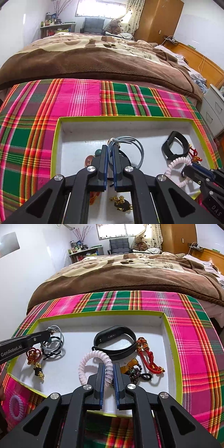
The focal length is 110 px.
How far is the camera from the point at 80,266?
82.4 cm

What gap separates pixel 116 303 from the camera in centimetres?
25.2

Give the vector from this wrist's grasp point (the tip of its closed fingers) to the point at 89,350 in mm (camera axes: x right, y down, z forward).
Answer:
(-33, -17, 43)

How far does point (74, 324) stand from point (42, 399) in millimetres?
157

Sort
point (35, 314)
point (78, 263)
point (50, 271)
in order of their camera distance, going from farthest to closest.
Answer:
point (50, 271), point (78, 263), point (35, 314)

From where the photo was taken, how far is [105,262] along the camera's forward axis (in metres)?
0.805

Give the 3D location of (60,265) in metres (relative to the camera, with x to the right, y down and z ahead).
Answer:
(-1.052, -1.503, 1.670)

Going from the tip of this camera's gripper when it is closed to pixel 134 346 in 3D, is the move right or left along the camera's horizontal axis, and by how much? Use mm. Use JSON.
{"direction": "right", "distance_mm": 36}

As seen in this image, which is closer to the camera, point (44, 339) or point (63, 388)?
point (63, 388)

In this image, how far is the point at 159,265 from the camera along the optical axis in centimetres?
71.0

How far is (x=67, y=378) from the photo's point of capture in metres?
0.142

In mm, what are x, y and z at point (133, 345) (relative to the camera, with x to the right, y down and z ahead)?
(30, 14, 144)

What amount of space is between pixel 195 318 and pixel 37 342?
323mm

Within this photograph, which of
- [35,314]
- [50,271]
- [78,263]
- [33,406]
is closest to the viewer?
[33,406]

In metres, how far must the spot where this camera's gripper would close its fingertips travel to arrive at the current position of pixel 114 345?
0.050

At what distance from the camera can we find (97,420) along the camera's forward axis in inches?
3.93

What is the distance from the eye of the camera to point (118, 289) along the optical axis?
0.549 meters

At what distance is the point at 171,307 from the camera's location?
0.716 ft

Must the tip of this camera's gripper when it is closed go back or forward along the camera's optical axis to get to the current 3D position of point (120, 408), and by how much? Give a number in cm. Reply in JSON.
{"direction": "back", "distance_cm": 6.6}

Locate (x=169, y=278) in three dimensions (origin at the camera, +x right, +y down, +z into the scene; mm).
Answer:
(347, -343, 497)

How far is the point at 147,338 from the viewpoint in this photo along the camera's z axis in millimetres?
171

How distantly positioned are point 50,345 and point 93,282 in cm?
52.1

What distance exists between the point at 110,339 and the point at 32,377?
0.547 ft

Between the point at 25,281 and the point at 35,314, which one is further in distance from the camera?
the point at 25,281

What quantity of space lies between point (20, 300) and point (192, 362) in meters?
1.717

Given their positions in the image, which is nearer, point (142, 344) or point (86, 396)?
point (86, 396)

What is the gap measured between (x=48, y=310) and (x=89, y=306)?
16.0 centimetres
